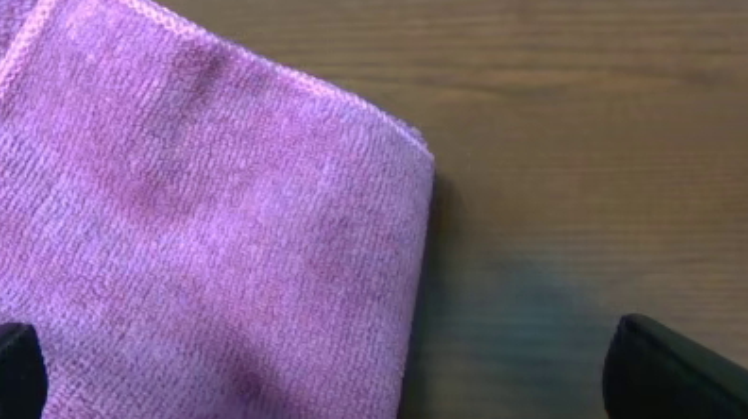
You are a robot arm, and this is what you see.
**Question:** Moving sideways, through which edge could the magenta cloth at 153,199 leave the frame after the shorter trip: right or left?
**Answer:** left

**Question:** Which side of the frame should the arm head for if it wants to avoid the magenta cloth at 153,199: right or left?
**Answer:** right

